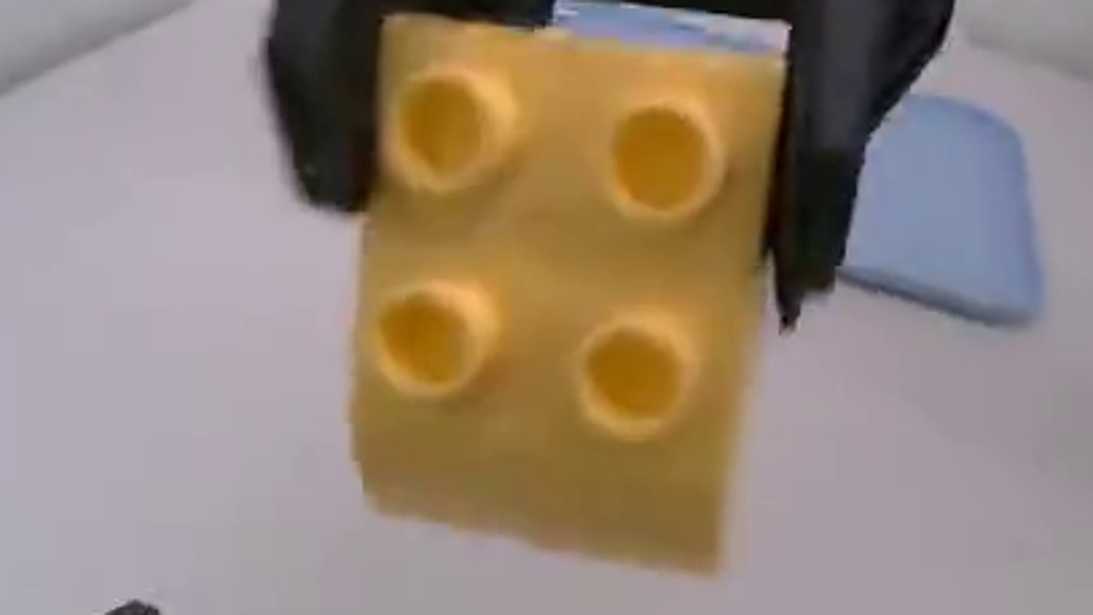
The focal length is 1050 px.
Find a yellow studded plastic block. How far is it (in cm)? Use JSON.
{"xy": [559, 326], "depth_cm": 7.6}
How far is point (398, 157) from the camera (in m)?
0.08
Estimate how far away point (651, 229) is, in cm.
7.5
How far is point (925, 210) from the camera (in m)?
0.63
